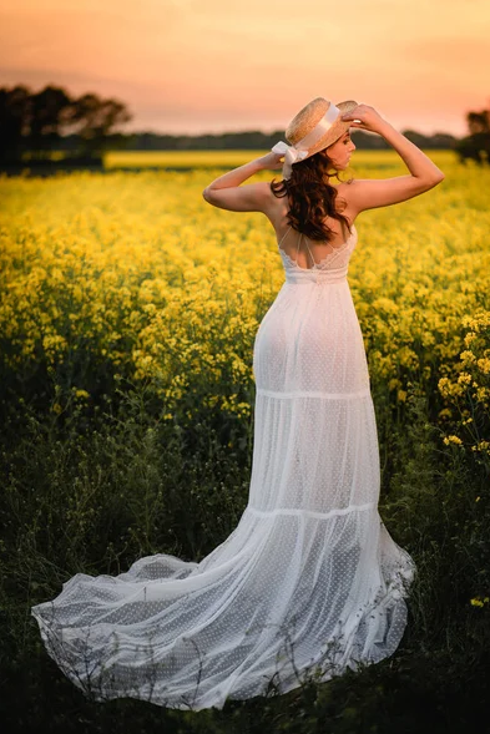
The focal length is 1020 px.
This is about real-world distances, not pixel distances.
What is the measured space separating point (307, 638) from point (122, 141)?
107 feet

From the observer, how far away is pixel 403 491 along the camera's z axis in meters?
5.41

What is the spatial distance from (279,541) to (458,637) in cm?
85

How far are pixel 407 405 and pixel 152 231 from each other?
5.19m

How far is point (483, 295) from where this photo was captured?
677 centimetres

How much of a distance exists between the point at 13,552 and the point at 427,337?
293 centimetres

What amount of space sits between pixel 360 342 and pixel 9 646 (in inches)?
80.9

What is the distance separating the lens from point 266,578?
4.47 m

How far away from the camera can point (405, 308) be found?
294 inches

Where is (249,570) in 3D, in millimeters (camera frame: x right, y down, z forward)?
(22, 897, 4498)

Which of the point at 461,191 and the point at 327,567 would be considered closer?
the point at 327,567

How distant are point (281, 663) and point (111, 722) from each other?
798mm

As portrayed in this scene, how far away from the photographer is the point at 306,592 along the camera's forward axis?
446 centimetres

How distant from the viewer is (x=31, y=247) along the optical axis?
363 inches

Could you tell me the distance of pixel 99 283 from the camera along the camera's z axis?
8.25 metres

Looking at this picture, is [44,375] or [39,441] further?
[44,375]

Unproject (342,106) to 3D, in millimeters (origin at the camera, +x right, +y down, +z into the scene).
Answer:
(410, -1099, 4303)

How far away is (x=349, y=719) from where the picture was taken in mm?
3519

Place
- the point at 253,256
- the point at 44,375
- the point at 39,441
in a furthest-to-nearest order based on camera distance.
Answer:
the point at 253,256 → the point at 44,375 → the point at 39,441

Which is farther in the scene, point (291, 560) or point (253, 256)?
point (253, 256)

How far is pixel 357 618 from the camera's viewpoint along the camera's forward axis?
438 cm

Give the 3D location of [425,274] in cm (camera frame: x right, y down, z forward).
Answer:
(148, -76, 837)

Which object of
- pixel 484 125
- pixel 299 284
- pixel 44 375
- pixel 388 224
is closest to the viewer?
pixel 299 284
